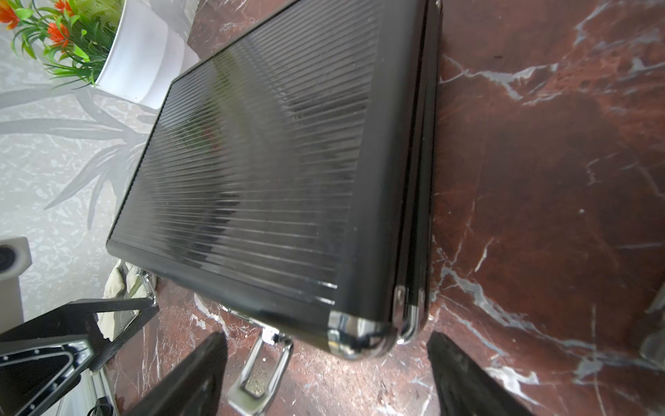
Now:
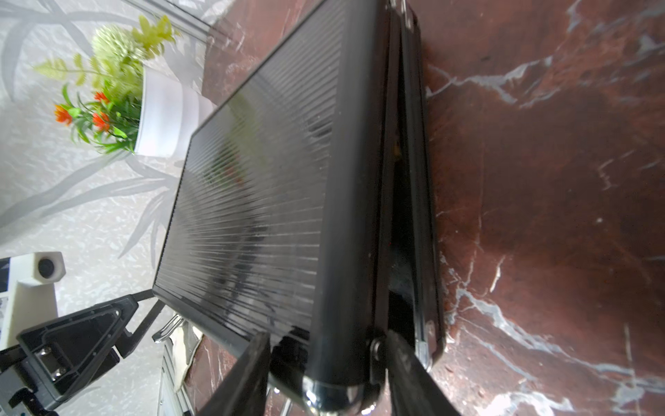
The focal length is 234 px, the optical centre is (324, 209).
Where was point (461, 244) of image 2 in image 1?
[452, 225]
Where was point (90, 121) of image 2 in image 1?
[43, 32]
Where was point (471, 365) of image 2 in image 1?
hidden
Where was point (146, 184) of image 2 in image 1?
[98, 131]
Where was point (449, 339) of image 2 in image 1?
[429, 316]
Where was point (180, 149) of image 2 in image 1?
[154, 95]
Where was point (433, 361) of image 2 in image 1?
[420, 328]
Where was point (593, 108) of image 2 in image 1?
[587, 113]
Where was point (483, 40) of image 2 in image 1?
[498, 40]
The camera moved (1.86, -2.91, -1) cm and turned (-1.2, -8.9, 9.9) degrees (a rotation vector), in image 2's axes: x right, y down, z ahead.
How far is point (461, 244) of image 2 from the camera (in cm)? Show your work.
Match in image 1: (452, 225)
Lens distortion: small
With the camera's turn undone = (452, 225) rotated by (1.2, 8.9, -9.9) degrees = (504, 194)
Shift in y = 194 - 244 = -50 px
Pixels from centre = 194 - 209 = -15 px
Depth = (focal length * move down - pixels from centre * move ahead) / shift = (234 * (-2.91) - (-15) * (-1)) / (-50) = (-680.94 - 15) / (-50) = -695.94 / (-50) = 13.9 cm
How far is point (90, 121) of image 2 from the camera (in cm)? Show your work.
Match in image 1: (43, 32)
Lens distortion: small, but non-square pixels can throw off triangulation
Depth by eye: about 33.4 cm
